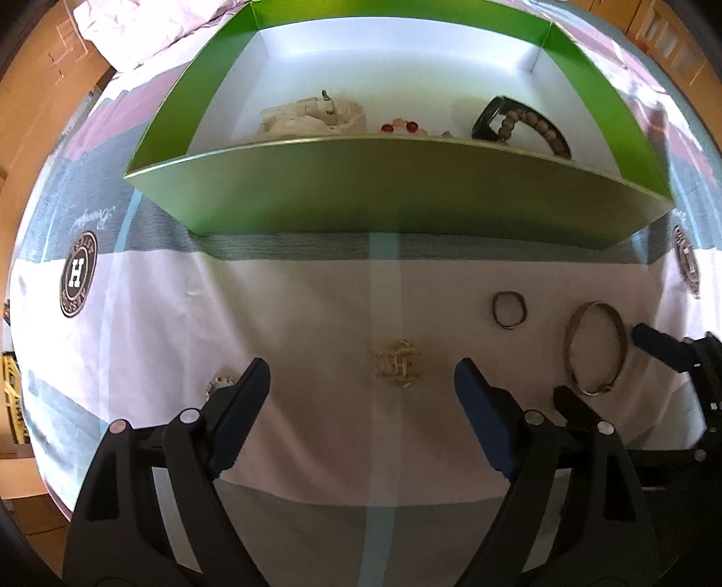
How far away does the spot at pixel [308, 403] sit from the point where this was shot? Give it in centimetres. 12.5
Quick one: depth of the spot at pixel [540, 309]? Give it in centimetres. 13.0
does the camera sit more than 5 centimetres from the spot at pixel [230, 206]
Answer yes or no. yes
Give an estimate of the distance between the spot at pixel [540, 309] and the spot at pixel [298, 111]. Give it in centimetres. 18.4
